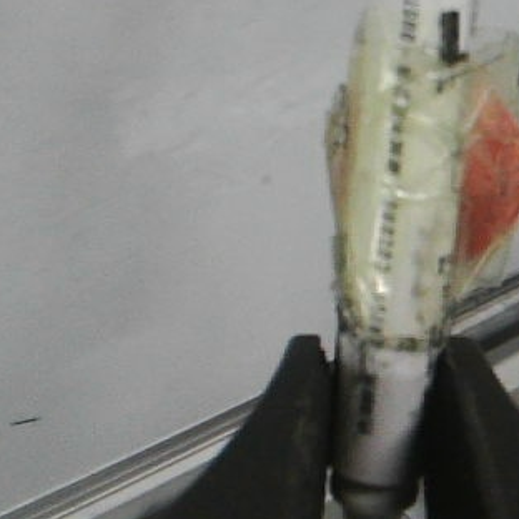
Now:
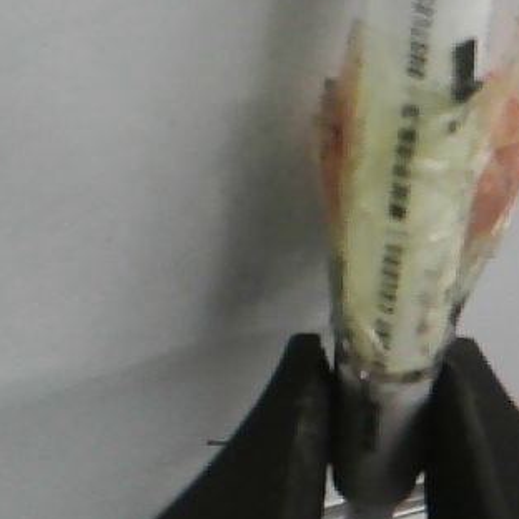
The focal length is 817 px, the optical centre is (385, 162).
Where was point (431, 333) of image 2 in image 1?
moved
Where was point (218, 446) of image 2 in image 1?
[34, 425]
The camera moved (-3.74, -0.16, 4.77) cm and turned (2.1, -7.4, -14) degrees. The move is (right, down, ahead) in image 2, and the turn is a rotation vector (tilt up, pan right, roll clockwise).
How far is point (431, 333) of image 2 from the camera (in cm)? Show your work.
Match in image 1: it moved, so can't triangulate
Estimated depth ≈ 9.8 cm
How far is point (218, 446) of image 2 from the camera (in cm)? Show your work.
Match in image 1: (34, 425)
Lens distortion: small
With the camera's turn undone = (34, 425) rotated by (-2.1, 7.4, 14) degrees = (96, 367)
Parallax in x = 96 - 218 = -122 px
Pixels from centre = 96 - 385 = -289 px
Depth = (focal length × move right - pixels from centre × move ahead) / parallax = (817 × (-3.74) - (-289) × 4.77) / (-122) = (-3055.58 - (-1378.53)) / (-122) = -1677.05 / (-122) = 13.7 cm
